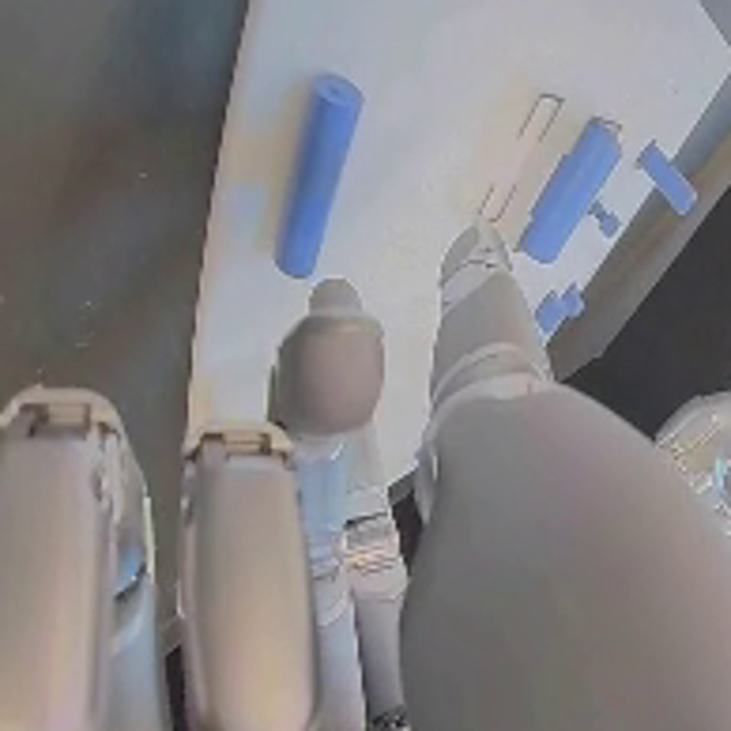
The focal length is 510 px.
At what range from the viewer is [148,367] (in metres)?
0.171

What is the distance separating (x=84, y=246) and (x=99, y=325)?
0.085ft

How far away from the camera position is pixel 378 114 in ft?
0.506

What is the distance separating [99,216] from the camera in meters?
0.124

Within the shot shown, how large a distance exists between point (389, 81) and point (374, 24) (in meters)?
0.019

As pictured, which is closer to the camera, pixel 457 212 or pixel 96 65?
pixel 96 65

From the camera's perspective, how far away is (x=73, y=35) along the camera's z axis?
91 mm

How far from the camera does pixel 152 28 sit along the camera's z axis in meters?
0.101

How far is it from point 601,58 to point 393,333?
5.74 inches

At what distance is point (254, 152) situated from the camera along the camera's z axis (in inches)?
5.37

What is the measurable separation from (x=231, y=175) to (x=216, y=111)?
1.6 cm

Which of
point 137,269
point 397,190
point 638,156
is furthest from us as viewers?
point 638,156

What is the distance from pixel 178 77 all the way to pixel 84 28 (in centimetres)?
2.6

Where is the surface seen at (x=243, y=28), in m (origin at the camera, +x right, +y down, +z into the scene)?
(-0.031, -0.066, 0.115)

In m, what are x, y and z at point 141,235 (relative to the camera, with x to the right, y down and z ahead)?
(-0.063, -0.029, 0.136)

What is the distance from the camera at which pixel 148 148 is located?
121mm

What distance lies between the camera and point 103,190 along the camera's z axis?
12.0 centimetres

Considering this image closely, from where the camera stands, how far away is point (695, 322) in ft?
2.351

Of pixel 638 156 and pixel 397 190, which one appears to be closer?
pixel 397 190

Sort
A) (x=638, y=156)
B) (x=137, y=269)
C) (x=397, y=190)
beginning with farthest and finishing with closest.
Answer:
1. (x=638, y=156)
2. (x=397, y=190)
3. (x=137, y=269)

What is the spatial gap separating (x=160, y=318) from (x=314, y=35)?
0.279ft

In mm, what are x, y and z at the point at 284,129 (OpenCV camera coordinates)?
(-23, -52, 137)

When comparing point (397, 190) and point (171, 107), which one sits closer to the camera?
point (171, 107)
